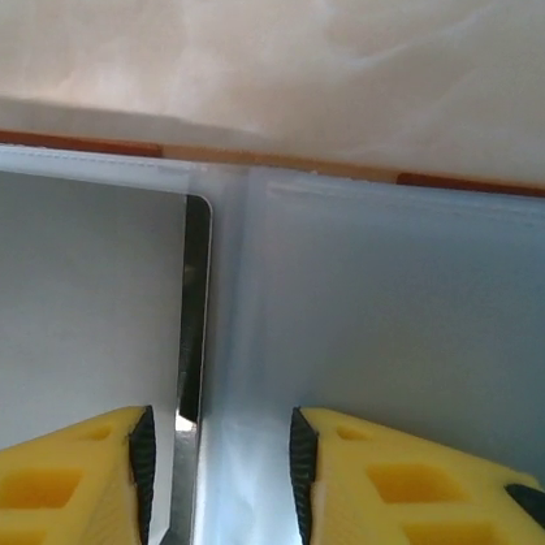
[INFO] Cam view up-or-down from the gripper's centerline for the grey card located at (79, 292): Up.
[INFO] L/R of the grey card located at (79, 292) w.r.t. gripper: Left.
